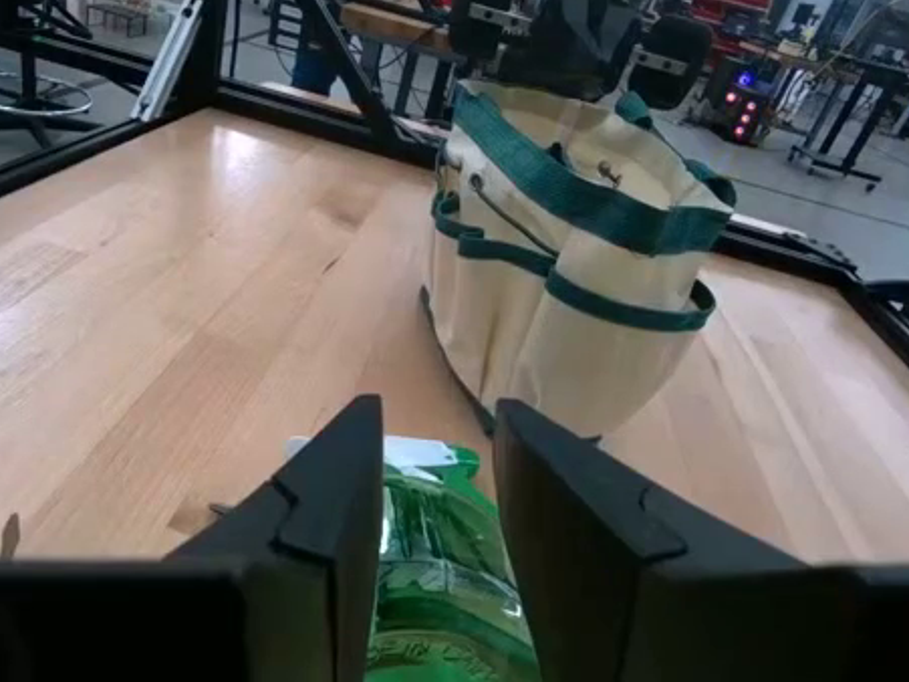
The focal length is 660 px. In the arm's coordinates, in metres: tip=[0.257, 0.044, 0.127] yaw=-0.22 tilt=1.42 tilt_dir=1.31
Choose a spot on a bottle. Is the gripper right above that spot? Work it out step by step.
Bottle: at (434, 559)
Going straight down, the gripper lands: below the image
Error right in the image ≈ 0.025 m
Error up in the image ≈ 0.054 m
Image right, in the arm's axes = (cos(yaw), sin(yaw)) = (cos(-0.22), sin(-0.22)) = (0.976, -0.218)
Image up, in the arm's axes = (-sin(yaw), cos(yaw)) = (0.218, 0.976)
Move = error right × image right + error up × image up = 0.025 × (0.976, -0.218) + 0.054 × (0.218, 0.976) = (0.036, 0.047) m
Target = tip + move = (0.257, 0.044) + (0.036, 0.047) = (0.293, 0.091) m
Length of the move = √(0.036² + 0.047²) = 0.059 m
Lined up (within 0.02 m)? 0.059 ≥ 0.02, so no
